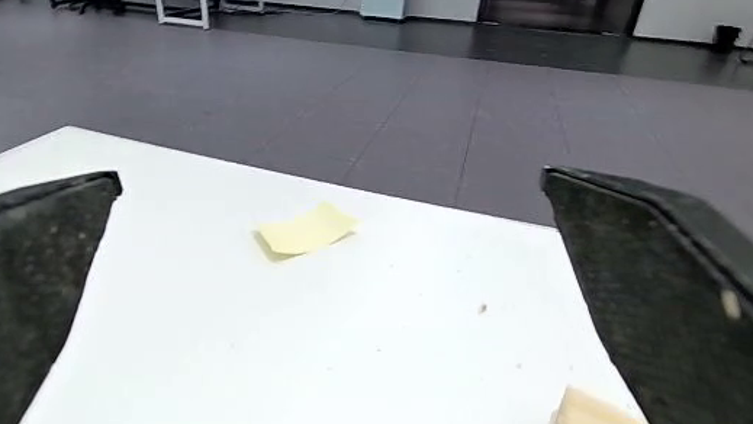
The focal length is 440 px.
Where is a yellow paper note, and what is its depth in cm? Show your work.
Position in the image: (308, 231)
Endpoints: (268, 245), (349, 216)
Size in pixels = √((349 - 268)² + (245 - 216)²) = 86 px
Real size ≈ 8.7 cm
Depth = focal length · real size / size in pixels = 440 · 8.7 / 86 = 44.5 cm
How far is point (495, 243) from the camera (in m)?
0.416
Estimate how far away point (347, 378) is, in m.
0.279
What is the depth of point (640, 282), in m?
0.068
